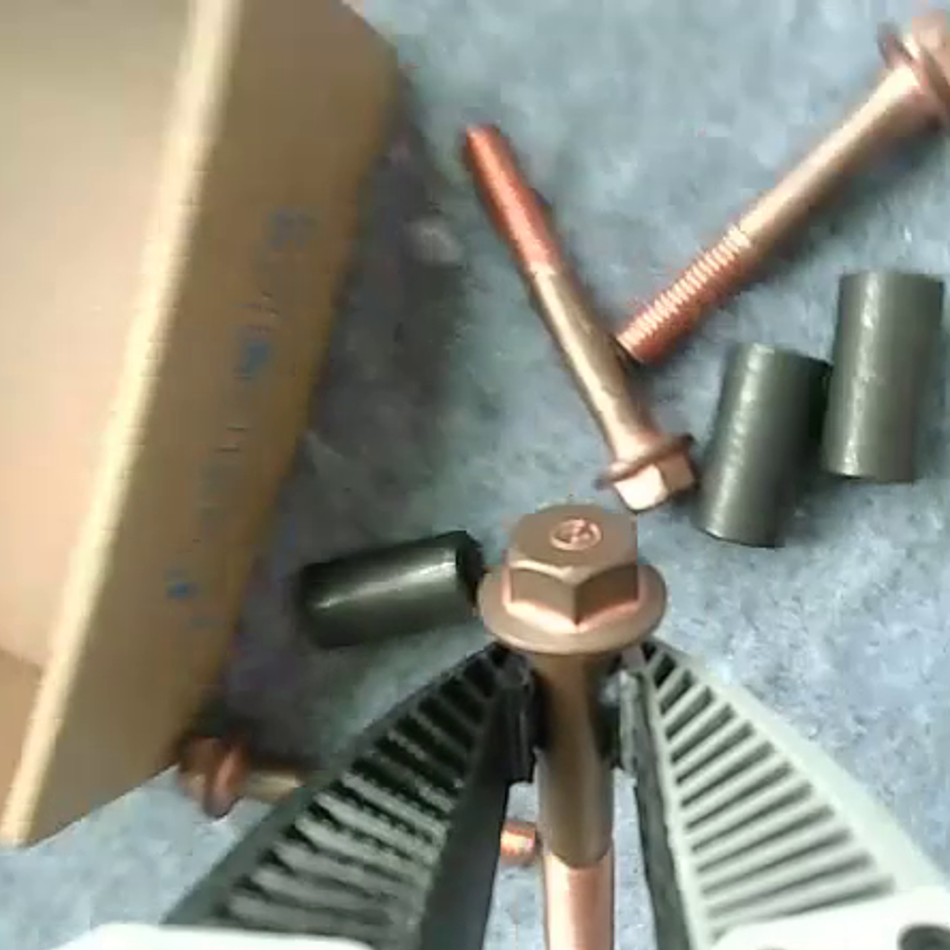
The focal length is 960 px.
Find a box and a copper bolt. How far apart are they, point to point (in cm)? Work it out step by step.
Box: pixel (144, 170), depth ≈ 19.1 cm
Copper bolt: pixel (649, 471), depth ≈ 17.0 cm
Gap in the image plane ≈ 11.6 cm
Depth gap = 19.1 − 17.0 = 2.1 cm
Straight-line distance = √(gap in the image plane² + depth gap²) = √(11.6² + 2.1²) = 11.8 cm
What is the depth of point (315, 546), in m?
0.199
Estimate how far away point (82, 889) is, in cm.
22.1
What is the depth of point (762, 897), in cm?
8.4
